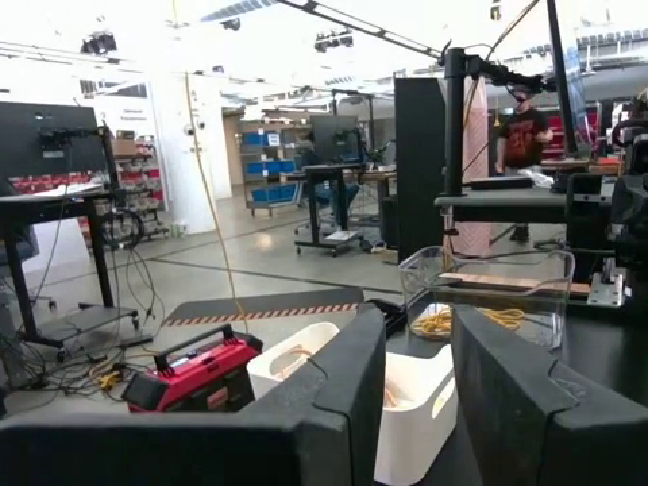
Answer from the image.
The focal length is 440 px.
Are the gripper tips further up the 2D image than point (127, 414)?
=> yes
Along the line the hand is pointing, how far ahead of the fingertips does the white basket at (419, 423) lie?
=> 194 mm
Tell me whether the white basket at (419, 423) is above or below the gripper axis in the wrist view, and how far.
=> down: 206 mm
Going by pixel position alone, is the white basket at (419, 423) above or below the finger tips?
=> below
